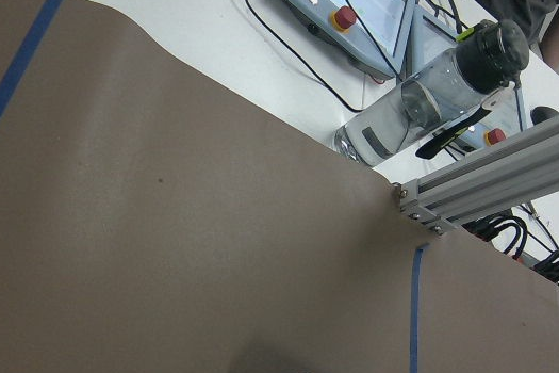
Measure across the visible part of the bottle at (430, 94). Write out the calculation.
Real size ≈ 6.4 cm
Opposite edges: (417, 74), (449, 122)
Size in the image = √((449 − 417)² + (122 − 74)²) = 58 px
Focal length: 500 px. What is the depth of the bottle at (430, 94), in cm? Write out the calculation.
Depth = focal length × real size ÷ size in the image = 500 × 6.4 ÷ 58 = 55.2 cm
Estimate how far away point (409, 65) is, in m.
0.774
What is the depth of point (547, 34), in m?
1.526
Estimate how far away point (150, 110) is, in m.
0.387
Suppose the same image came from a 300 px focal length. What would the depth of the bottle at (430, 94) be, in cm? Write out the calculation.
Depth = focal length × real size ÷ size in the image = 300 × 6.4 ÷ 58 = 33.1 cm
